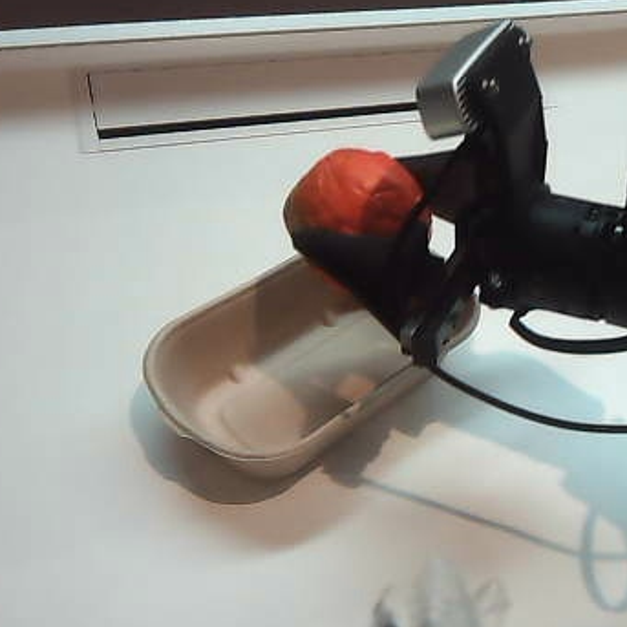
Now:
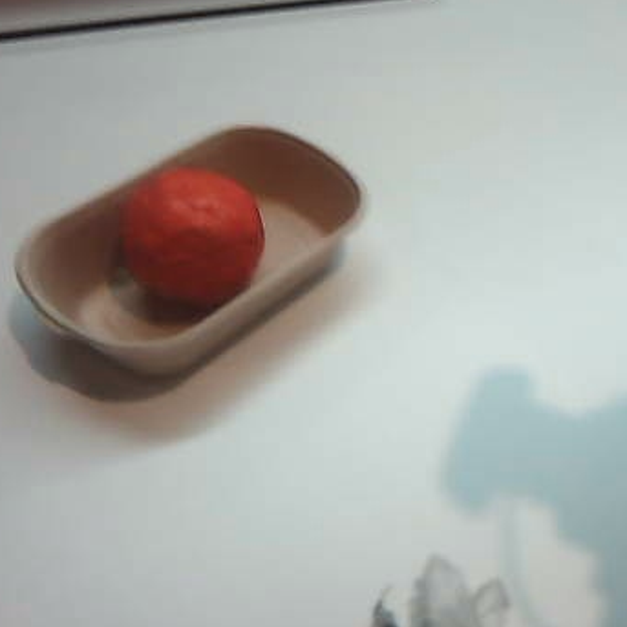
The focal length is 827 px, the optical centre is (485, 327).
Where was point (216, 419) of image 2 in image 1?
[320, 526]
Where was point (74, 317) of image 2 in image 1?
[192, 417]
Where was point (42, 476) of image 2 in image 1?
[151, 576]
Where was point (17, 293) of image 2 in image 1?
[142, 389]
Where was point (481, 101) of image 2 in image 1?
hidden
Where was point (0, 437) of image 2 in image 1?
[114, 533]
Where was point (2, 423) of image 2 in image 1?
[117, 518]
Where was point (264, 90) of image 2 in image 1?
hidden
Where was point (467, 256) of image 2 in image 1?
[572, 365]
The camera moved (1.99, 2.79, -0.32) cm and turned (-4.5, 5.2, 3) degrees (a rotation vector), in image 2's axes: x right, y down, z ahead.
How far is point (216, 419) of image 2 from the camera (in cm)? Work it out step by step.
Match in image 1: (320, 526)
Lens distortion: small
With the camera's turn undone = (320, 526) rotated by (4.5, -5.2, -3) degrees = (253, 472)
Parallax in y = 472 - 419 = 53 px
Pixels from centre = 472 - 327 = 145 px
Depth = (focal length * move down - pixels from centre * move ahead) / parallax = (827 * 2.79 - 145 * (-0.32)) / 53 = (2307.33 - (-46.4)) / 53 = 2353.73 / 53 = 44.4 cm
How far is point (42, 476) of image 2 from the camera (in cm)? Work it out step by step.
Match in image 1: (151, 576)
Lens distortion: small
With the camera's turn undone = (151, 576) rotated by (4.5, -5.2, -3) degrees = (81, 535)
Parallax in y = 535 - 476 = 59 px
Pixels from centre = 535 - 327 = 208 px
Depth = (focal length * move down - pixels from centre * move ahead) / parallax = (827 * 2.79 - 208 * (-0.32)) / 59 = (2307.33 - (-66.56)) / 59 = 2373.89 / 59 = 40.2 cm
